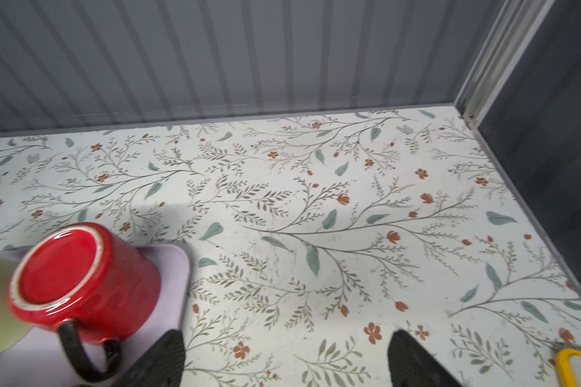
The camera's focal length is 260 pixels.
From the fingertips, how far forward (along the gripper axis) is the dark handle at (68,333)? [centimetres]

I'd say 7.1 centimetres.

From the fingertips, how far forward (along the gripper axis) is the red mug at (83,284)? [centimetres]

I'd say 9.1 centimetres.

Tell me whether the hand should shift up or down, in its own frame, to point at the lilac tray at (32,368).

Move down.

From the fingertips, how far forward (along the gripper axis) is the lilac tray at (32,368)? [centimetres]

I'd say 9.2 centimetres.

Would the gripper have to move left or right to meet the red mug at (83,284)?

Left, judging by the image.

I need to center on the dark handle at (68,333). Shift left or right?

Should be left.

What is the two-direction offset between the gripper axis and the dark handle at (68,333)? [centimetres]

It's 16.6 centimetres left and 8.8 centimetres down.

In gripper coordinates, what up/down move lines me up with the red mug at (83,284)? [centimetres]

Move 6.0 centimetres down.

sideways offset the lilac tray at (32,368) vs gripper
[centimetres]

About 24.5 centimetres left, I think.

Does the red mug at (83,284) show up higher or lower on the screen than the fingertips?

In the picture, the red mug at (83,284) appears higher than the fingertips.

